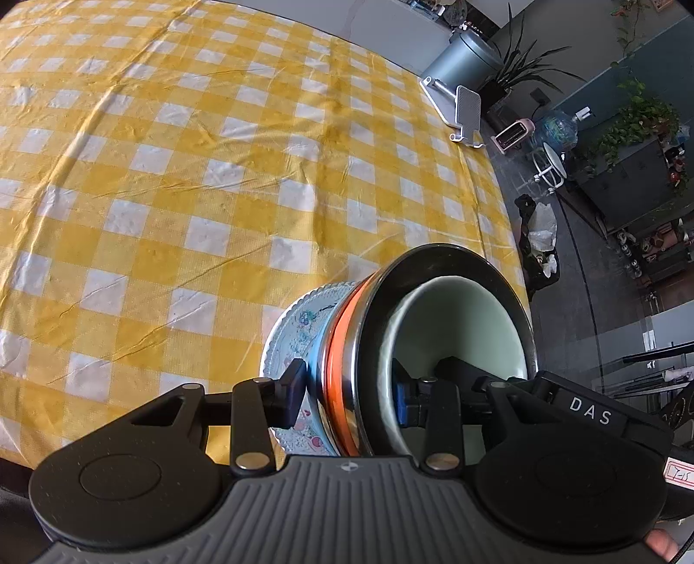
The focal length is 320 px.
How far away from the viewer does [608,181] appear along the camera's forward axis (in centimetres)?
187.3

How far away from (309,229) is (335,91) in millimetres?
210

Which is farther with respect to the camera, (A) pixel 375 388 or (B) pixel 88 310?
(B) pixel 88 310

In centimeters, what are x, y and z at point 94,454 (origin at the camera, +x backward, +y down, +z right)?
(-4.9, 3.7, -5.7)

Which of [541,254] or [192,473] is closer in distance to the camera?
[192,473]

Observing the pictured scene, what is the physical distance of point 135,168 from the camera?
0.197m

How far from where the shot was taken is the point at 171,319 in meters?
0.184

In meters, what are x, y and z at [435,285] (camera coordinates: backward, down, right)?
(-0.140, -0.002, 0.039)

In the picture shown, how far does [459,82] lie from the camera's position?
1182 mm

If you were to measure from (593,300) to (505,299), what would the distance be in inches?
82.73

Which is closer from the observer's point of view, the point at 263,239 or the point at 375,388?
the point at 375,388

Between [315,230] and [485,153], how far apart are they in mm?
389

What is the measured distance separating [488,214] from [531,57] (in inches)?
67.39

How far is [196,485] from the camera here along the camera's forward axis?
0.160 ft

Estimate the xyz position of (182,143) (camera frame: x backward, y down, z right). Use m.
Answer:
(-0.223, -0.121, -0.137)

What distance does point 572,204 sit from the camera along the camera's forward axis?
2005 millimetres

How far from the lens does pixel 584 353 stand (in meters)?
1.356

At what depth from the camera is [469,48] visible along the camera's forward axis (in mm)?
1031

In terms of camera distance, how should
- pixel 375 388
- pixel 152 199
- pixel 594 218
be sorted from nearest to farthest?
1. pixel 375 388
2. pixel 152 199
3. pixel 594 218

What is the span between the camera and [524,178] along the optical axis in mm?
1640

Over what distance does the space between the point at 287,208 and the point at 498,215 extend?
1.051ft

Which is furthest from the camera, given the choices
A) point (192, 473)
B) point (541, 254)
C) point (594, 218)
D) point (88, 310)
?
point (594, 218)

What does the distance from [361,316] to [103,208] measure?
0.202m
